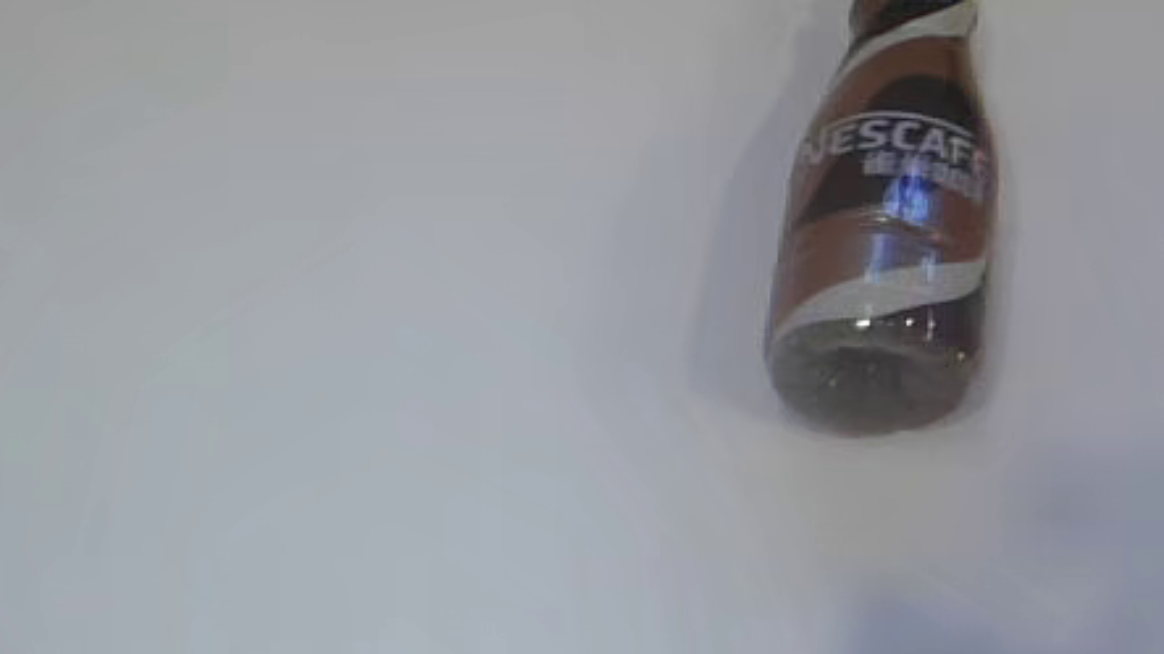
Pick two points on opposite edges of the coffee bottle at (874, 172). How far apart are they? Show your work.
True size: about 5.6 cm
Edges: (792, 162), (998, 187)
Apparent size = sqrt((998 - 792)^2 + (187 - 162)^2) = 208 px
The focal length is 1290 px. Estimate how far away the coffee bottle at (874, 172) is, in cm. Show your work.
Depth = focal length * true size / apparent size = 1290 * 5.6 / 208 = 34.7 cm
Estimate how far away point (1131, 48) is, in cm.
42.3
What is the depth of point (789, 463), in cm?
37.5
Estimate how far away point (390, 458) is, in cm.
38.7
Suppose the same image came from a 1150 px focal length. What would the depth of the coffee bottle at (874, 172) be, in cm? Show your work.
Depth = focal length * true size / apparent size = 1150 * 5.6 / 208 = 31.0 cm
